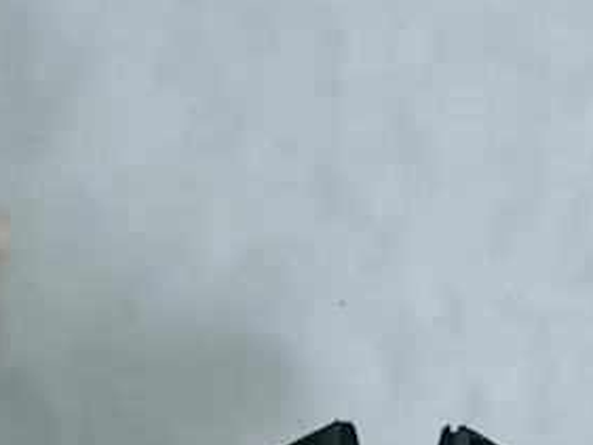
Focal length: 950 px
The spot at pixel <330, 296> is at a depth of 151 millimetres.
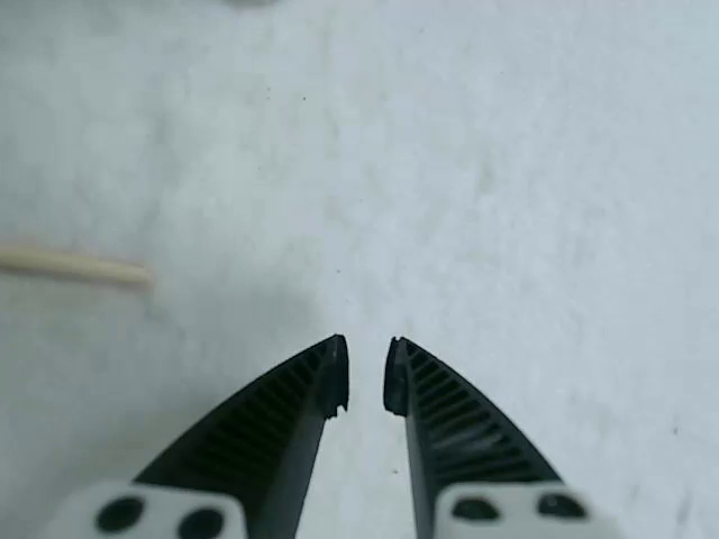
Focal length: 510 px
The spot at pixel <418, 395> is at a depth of 106 millimetres.
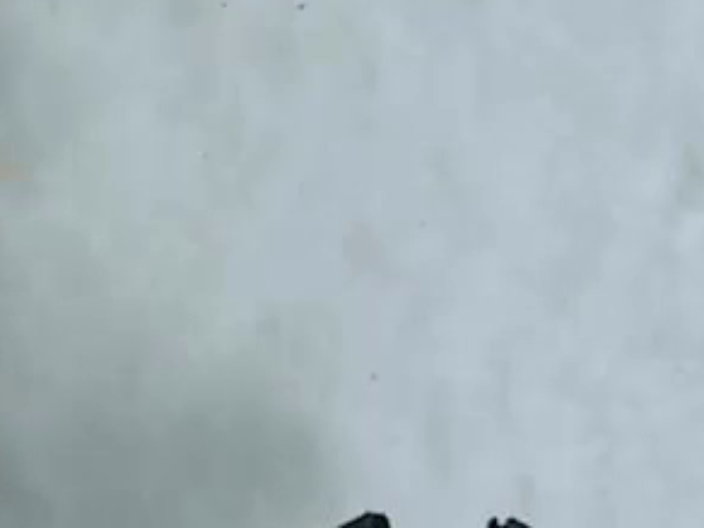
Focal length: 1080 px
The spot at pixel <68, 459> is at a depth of 138 millimetres.
